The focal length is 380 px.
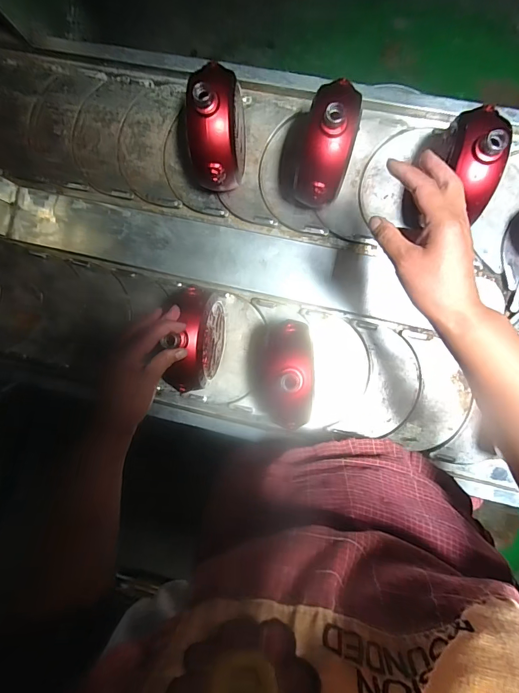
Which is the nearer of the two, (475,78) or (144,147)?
(144,147)

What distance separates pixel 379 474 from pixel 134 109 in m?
0.62

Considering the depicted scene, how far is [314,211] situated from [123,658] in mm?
540

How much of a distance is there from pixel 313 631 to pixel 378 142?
58.3 centimetres

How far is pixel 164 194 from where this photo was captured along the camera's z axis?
1.898 ft

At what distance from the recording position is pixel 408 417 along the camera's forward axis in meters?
0.56

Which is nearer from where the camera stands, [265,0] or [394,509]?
[394,509]

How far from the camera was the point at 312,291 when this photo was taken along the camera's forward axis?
1.854 ft

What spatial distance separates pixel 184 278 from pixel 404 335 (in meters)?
0.34

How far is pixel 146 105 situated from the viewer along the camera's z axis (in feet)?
1.89

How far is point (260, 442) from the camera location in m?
0.58

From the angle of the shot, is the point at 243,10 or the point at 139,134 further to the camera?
the point at 243,10

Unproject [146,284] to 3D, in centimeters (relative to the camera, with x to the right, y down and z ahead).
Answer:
(-17.9, -9.7, 59.6)

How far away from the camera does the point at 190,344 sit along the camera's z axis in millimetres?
456

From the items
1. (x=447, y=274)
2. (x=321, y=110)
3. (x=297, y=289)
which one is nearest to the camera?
(x=447, y=274)

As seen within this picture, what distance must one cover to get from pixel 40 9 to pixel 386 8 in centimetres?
107.2

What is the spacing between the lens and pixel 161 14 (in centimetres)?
110.2

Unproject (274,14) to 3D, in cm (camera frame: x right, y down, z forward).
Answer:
(4.7, -103.4, 117.6)

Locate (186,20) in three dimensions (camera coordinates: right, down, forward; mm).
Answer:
(-221, -977, 1134)

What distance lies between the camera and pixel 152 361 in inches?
16.73

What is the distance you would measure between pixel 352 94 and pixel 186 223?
277 mm

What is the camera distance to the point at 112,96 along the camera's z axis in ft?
1.90

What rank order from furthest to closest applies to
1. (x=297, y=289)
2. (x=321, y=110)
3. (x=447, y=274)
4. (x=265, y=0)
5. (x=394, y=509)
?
(x=265, y=0)
(x=297, y=289)
(x=321, y=110)
(x=394, y=509)
(x=447, y=274)
